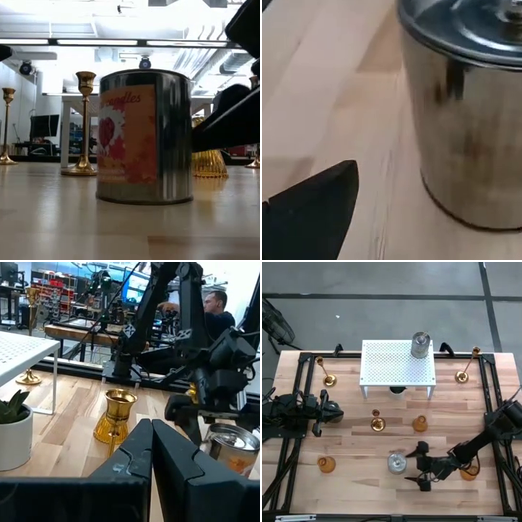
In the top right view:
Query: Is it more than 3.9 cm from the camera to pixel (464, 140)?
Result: Yes
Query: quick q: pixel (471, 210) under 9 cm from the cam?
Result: No
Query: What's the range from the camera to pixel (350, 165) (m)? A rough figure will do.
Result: 0.11 m
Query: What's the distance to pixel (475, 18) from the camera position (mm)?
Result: 87 mm
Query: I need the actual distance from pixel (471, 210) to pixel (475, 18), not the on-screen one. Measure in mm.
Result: 75 mm
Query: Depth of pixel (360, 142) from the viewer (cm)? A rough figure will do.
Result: 18 cm
